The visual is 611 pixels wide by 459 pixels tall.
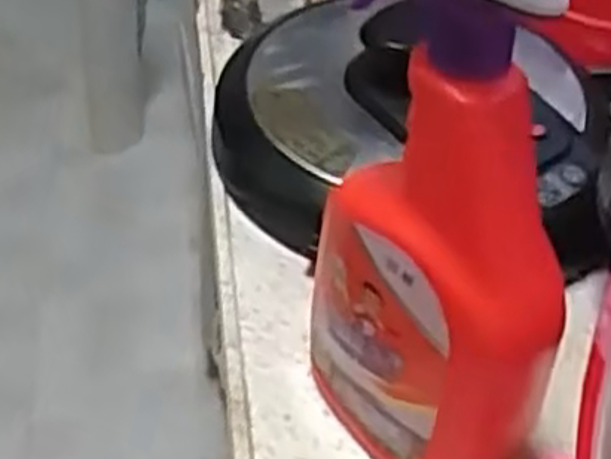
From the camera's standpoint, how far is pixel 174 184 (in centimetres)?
178.3

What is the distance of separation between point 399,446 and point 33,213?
1522mm

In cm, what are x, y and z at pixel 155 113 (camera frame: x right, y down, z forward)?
(-27.3, -21.0, 192.1)

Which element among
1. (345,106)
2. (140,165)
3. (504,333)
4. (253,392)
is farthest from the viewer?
(140,165)

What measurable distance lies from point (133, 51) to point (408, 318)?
1.525 metres

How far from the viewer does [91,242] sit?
5.974ft

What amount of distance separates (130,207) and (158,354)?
32.4 centimetres

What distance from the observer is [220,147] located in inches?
27.11

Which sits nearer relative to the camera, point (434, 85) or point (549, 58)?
point (434, 85)

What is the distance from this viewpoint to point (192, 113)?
1847 millimetres

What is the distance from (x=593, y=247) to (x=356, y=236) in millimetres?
205

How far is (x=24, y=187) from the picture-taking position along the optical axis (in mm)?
1970

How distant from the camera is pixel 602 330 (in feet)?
1.445

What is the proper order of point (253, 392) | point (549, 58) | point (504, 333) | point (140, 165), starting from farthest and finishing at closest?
1. point (140, 165)
2. point (549, 58)
3. point (253, 392)
4. point (504, 333)

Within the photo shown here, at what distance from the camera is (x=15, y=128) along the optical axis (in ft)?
6.681

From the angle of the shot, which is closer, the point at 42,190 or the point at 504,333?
the point at 504,333

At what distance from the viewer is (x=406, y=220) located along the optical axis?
18.14 inches

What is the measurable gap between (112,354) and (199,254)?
7.90 inches

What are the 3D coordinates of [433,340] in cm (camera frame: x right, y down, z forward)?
(5.5, 4.8, 46.8)

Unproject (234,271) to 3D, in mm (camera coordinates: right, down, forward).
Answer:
(-42, 24, 628)

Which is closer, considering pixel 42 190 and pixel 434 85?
pixel 434 85

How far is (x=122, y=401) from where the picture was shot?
1563 mm

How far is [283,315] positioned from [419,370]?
144mm
